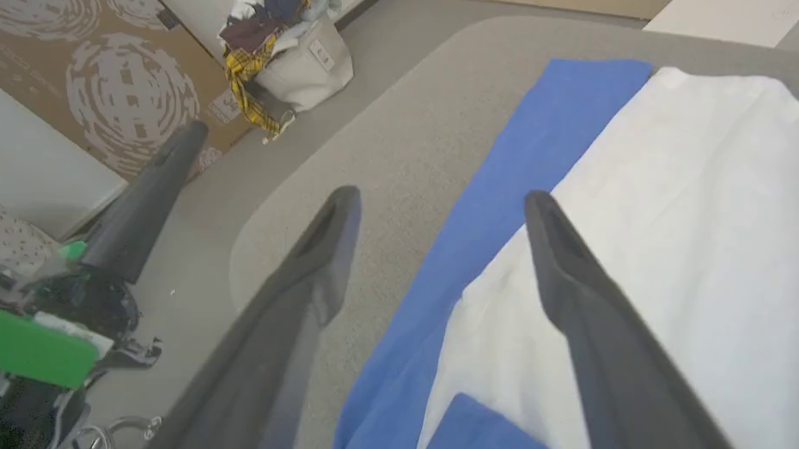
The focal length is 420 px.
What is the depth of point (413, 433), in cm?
25.9
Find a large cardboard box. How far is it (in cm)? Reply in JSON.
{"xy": [40, 26], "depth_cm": 132.9}
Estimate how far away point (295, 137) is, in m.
1.619
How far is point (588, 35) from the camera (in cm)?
47.7
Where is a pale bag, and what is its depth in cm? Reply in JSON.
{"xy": [299, 62], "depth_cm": 156.3}
